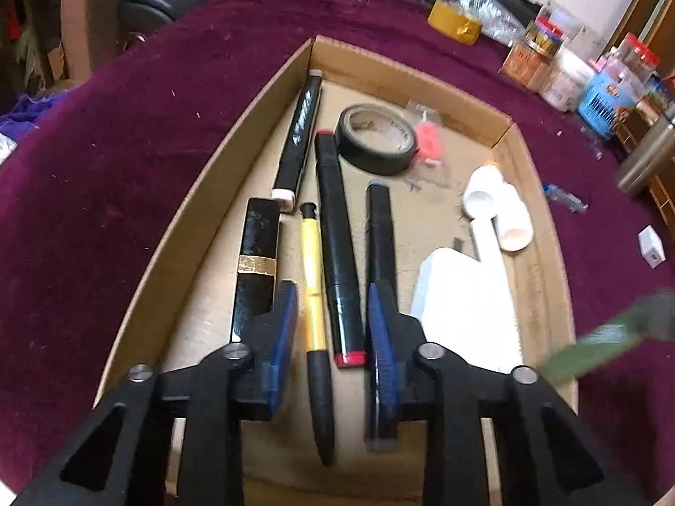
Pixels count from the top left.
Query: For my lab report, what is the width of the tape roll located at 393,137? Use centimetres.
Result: 5.6
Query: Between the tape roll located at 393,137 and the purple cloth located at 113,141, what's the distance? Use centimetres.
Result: 19.9
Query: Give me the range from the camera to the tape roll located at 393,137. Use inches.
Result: 9.3
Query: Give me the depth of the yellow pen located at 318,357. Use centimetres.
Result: 12.6
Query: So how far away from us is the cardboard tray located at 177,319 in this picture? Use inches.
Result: 4.8
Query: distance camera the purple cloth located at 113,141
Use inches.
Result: 6.5
